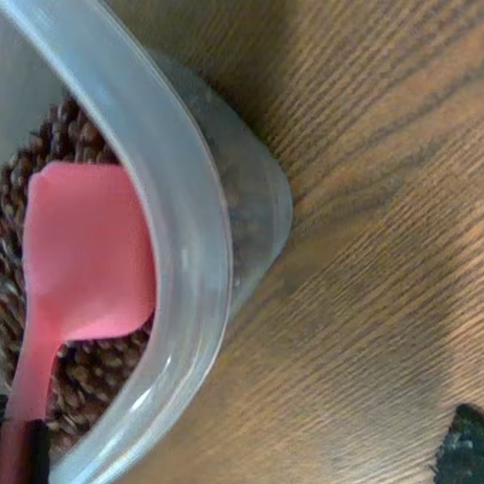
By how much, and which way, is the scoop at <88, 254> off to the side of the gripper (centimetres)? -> Maybe 3.7 centimetres to the left.
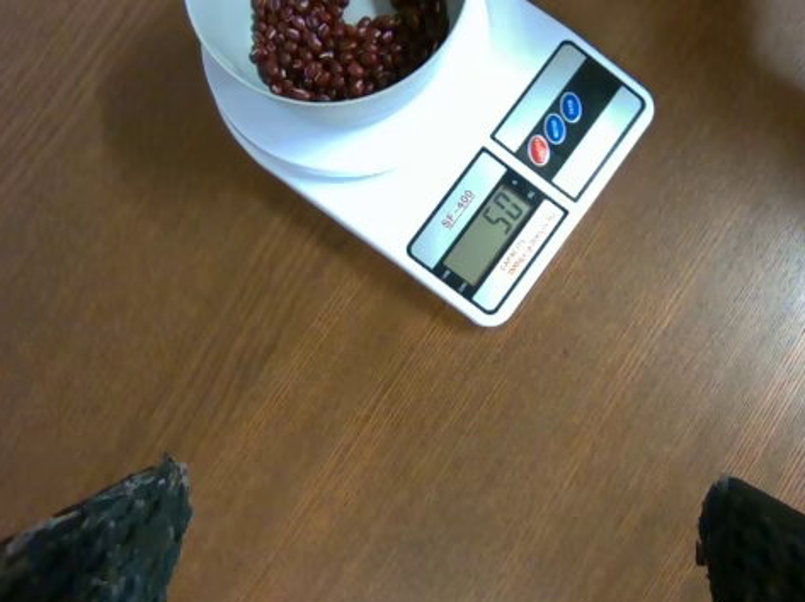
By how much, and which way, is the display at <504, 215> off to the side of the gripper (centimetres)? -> Maybe 2.6 centimetres to the right.
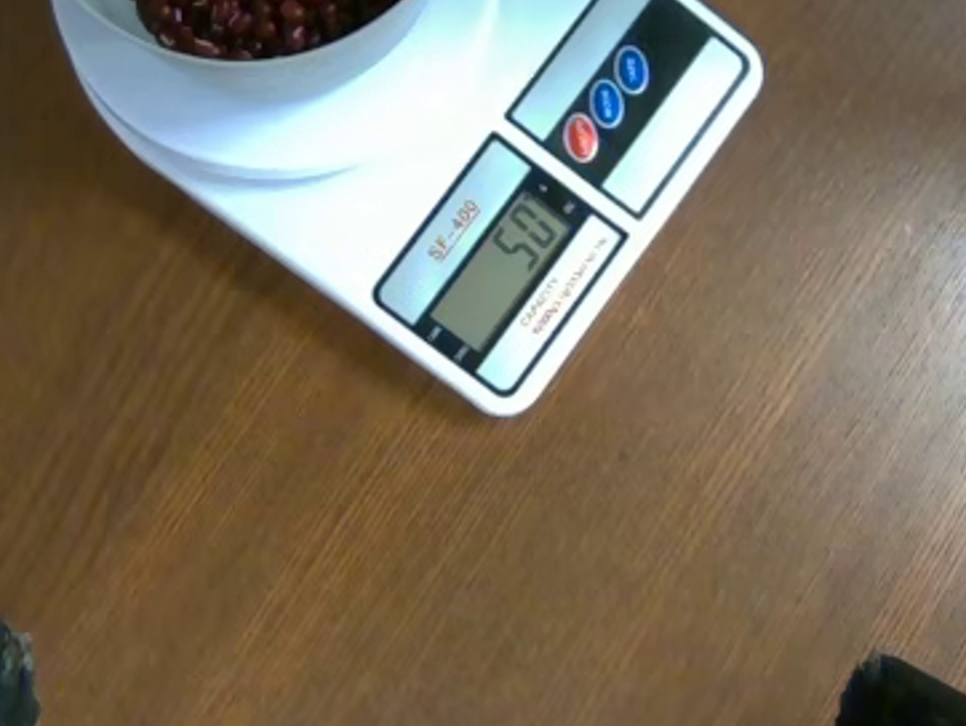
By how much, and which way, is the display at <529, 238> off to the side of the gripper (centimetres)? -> Maybe 2.6 centimetres to the right.
